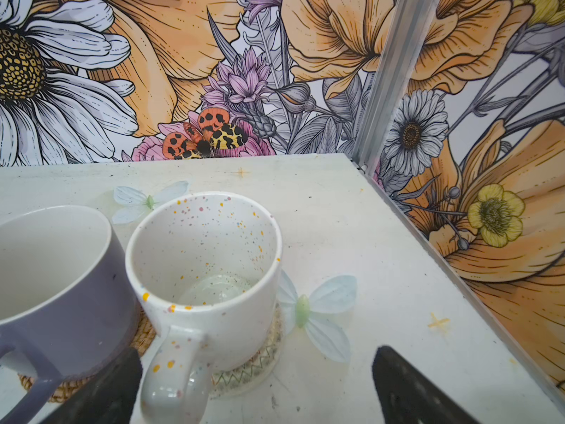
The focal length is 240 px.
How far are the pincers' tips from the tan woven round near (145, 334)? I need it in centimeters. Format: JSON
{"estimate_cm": 14.4}

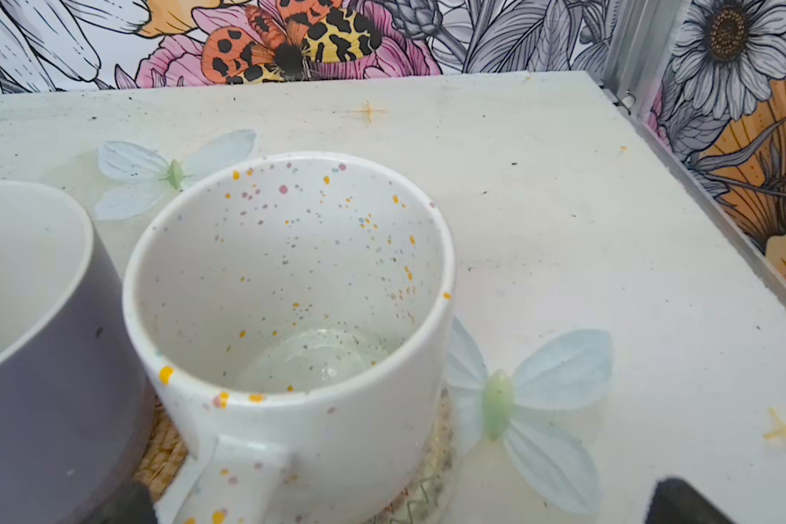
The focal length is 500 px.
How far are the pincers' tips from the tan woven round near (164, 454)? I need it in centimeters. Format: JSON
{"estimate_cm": 14.5}

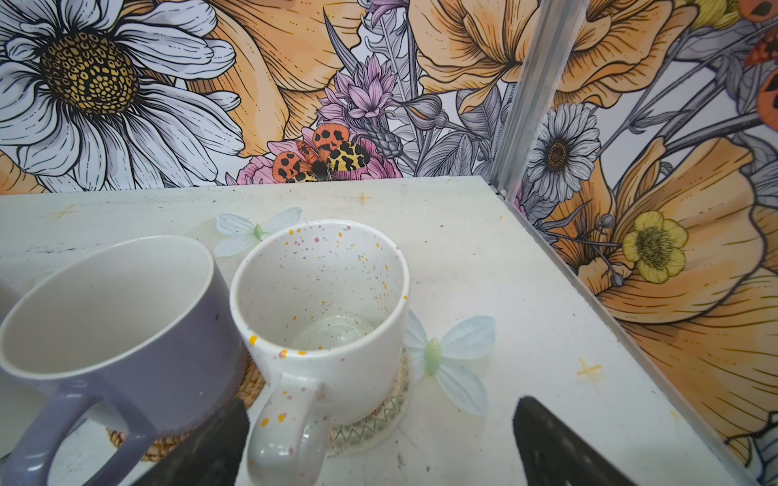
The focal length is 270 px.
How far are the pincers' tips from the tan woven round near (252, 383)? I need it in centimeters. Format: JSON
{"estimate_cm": 14.3}

